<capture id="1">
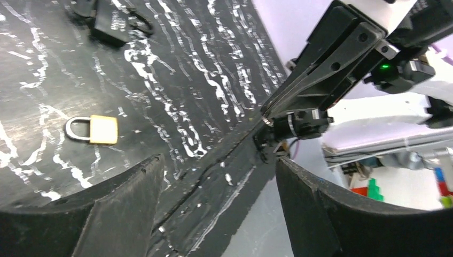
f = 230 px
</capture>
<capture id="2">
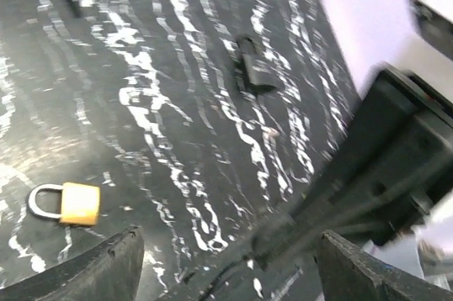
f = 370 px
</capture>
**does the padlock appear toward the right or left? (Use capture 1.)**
left

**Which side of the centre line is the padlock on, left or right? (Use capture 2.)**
left

